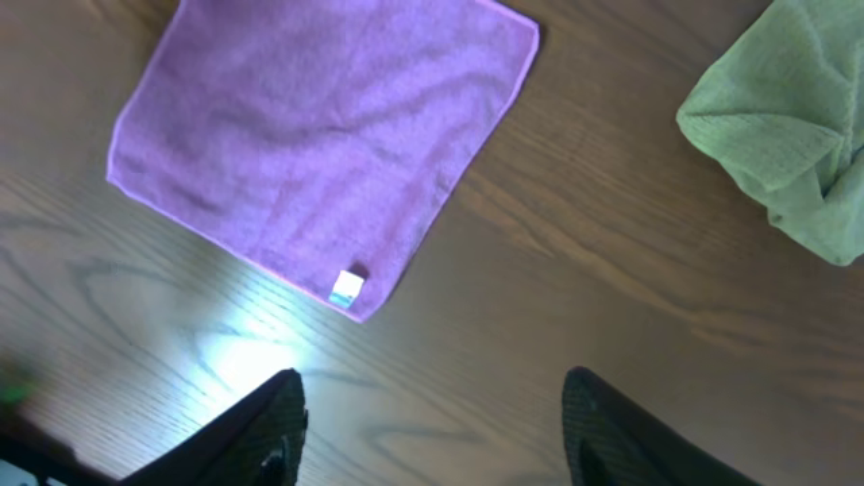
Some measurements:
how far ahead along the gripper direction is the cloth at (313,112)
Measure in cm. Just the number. 32.4
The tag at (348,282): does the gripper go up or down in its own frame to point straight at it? down
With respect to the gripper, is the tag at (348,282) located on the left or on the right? left
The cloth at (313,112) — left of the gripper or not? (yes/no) Yes
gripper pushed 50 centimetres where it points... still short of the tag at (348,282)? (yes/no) No
